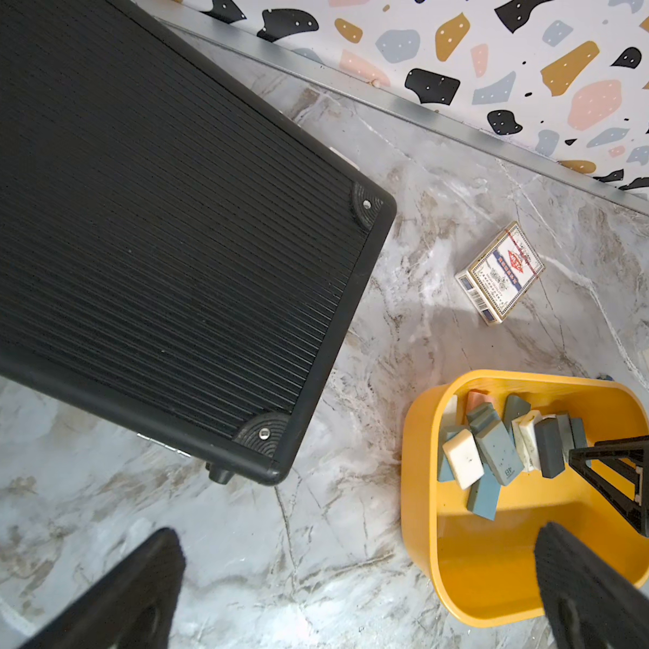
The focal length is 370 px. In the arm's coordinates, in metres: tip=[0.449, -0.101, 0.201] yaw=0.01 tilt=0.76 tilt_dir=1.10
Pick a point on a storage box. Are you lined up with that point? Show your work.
Storage box: pixel (496, 278)
Going straight down, the gripper lands at: (272, 472)
Error right in the picture: about 0.213 m
Error up in the picture: about 0.148 m
Picture right, in the arm's axes = (cos(yaw), sin(yaw)) = (cos(0.01), sin(0.01)) = (1.000, 0.010)
Picture up, in the arm's axes = (-sin(yaw), cos(yaw)) = (-0.010, 1.000)
Move = error right * picture right + error up * picture up = 0.213 * (1.000, 0.010) + 0.148 * (-0.010, 1.000) = (0.212, 0.150) m
Target = tip + move = (0.449, -0.101) + (0.212, 0.150) = (0.661, 0.049) m
Distance to move = sqrt(0.212^2 + 0.150^2) = 0.260 m
Lined up (within 0.02 m)? 0.260 >= 0.02, so no
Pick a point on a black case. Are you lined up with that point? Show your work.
Black case: pixel (103, 228)
Going straight down, the gripper lands at: (272, 472)
Error right in the picture: about -0.093 m
Error up in the picture: about 0.121 m
Picture right, in the arm's axes = (cos(yaw), sin(yaw)) = (cos(0.01), sin(0.01)) = (1.000, 0.010)
Picture up, in the arm's axes = (-sin(yaw), cos(yaw)) = (-0.010, 1.000)
Move = error right * picture right + error up * picture up = -0.093 * (1.000, 0.010) + 0.121 * (-0.010, 1.000) = (-0.094, 0.120) m
Target = tip + move = (0.449, -0.101) + (-0.094, 0.120) = (0.355, 0.019) m
Distance to move = sqrt((-0.094)^2 + 0.120^2) = 0.152 m
Lined up (within 0.02 m)? 0.152 >= 0.02, so no
